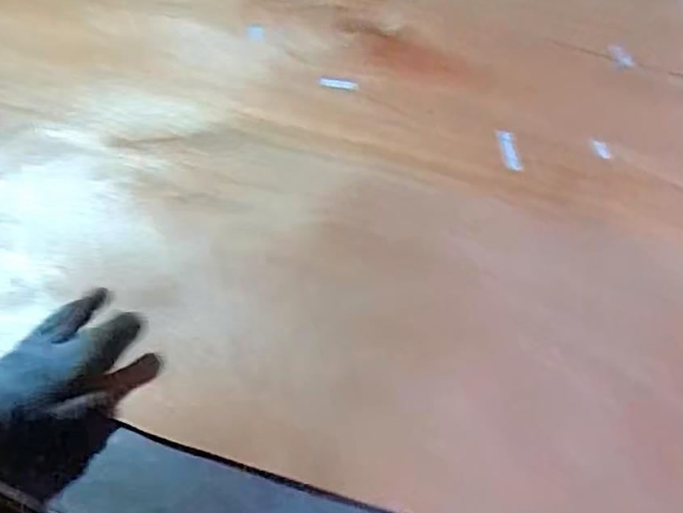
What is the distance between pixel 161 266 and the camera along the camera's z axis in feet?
2.088

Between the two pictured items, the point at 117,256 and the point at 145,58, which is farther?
the point at 145,58

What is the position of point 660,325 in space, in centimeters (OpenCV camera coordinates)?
(32.4, 6.9, 65.1)

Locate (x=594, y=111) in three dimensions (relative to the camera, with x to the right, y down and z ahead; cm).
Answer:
(34.8, -20.0, 86.5)

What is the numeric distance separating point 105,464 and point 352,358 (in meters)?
0.241

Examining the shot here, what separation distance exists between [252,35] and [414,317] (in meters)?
0.498

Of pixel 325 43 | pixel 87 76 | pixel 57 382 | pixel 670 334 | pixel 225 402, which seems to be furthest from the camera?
pixel 325 43

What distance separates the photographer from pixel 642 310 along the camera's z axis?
2.157 feet

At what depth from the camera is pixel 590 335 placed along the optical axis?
644mm

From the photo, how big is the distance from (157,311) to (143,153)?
0.199 metres

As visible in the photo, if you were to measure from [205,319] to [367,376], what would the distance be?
168 millimetres

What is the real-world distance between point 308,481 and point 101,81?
0.529 metres

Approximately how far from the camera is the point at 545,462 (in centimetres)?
59.6

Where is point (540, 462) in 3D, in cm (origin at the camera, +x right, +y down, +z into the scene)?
(18.3, 18.9, 59.5)

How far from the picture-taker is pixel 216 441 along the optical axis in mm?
568

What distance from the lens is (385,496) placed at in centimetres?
55.4

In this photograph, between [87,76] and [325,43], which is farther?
[325,43]

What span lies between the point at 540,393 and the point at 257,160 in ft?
1.276

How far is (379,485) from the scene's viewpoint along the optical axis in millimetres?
558

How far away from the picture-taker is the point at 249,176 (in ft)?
2.309

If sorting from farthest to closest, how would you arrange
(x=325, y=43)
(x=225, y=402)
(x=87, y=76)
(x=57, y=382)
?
(x=325, y=43)
(x=87, y=76)
(x=225, y=402)
(x=57, y=382)

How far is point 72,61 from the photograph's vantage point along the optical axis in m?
0.761

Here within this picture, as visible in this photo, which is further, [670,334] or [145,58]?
[145,58]
